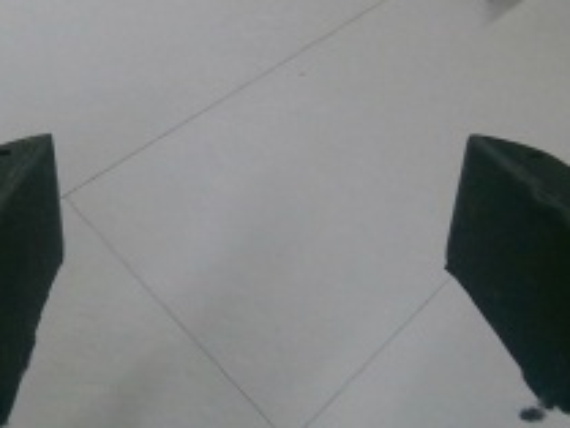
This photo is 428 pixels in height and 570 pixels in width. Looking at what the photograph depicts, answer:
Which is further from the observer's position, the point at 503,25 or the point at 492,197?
the point at 503,25

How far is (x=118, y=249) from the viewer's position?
16.3 centimetres

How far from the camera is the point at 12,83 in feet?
0.616

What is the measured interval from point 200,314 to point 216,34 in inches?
4.37

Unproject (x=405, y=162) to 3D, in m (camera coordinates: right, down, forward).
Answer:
(0.039, -0.017, 0.202)

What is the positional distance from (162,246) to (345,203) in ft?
0.194

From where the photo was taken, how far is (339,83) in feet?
0.710

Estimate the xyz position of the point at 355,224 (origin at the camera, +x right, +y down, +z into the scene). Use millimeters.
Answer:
(21, 3, 185)

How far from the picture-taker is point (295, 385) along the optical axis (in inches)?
6.04

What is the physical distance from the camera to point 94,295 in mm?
155

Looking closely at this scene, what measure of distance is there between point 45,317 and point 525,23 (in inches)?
8.65

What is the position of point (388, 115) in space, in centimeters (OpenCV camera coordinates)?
(3.5, -3.4, 21.3)

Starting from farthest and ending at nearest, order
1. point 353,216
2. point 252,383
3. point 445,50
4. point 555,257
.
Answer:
point 445,50
point 353,216
point 252,383
point 555,257

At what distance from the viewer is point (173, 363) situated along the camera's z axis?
149 millimetres

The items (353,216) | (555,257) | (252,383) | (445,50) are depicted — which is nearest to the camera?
(555,257)

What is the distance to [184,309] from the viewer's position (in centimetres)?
15.8

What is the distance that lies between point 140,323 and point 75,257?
1.05 inches

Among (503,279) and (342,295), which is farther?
(342,295)

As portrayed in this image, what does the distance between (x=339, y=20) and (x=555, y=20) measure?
0.094 meters

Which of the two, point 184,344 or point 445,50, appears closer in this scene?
point 184,344

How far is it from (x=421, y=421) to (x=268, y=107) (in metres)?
0.110

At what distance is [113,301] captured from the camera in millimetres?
155

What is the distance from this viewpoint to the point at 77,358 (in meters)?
0.145
